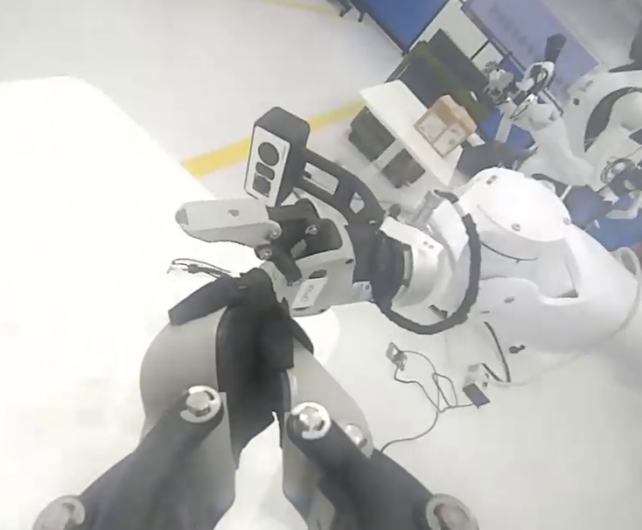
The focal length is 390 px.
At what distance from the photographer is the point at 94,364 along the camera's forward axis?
358 mm

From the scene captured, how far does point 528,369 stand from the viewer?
2933 mm

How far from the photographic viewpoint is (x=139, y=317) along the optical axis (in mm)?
426

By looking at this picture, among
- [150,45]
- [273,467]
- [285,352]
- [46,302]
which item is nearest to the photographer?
[285,352]

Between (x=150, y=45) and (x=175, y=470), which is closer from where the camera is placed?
(x=175, y=470)

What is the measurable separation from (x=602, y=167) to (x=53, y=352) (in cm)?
230.2

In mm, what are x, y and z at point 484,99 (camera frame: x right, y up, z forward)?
(1011, 1029, 2902)

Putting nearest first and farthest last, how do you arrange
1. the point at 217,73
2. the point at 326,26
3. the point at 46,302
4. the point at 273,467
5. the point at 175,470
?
the point at 175,470, the point at 46,302, the point at 273,467, the point at 217,73, the point at 326,26

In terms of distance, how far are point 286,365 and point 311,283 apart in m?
0.159

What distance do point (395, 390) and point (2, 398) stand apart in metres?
1.689

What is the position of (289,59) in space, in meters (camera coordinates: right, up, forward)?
(-0.322, 1.723, 3.635)

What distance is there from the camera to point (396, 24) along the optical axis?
612.8cm

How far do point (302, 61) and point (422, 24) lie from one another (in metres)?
3.056

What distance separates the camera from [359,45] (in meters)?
5.696

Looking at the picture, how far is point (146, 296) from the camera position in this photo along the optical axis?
0.451 metres

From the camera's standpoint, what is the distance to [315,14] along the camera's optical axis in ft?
17.214

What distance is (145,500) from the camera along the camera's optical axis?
0.212 feet

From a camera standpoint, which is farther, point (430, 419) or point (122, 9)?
point (122, 9)

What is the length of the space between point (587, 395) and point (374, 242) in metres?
3.879

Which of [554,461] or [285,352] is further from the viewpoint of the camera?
[554,461]

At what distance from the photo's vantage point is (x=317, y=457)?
81mm

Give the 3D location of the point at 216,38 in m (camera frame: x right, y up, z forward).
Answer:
(-0.753, 1.522, 2.854)

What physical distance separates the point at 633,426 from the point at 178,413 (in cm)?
470.7
